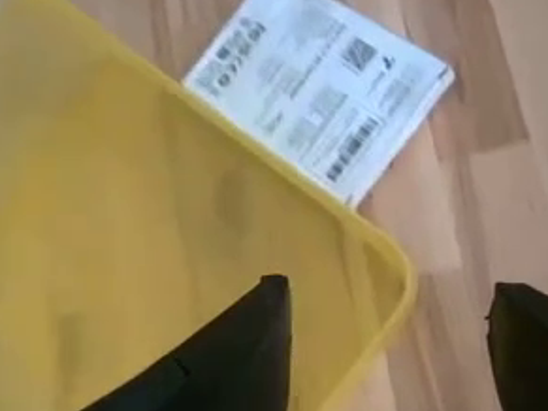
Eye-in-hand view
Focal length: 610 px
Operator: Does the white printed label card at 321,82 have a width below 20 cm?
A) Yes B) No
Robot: A
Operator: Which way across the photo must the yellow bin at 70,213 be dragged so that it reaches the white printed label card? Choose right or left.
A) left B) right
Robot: B
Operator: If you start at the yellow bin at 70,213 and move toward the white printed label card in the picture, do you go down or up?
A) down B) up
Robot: B
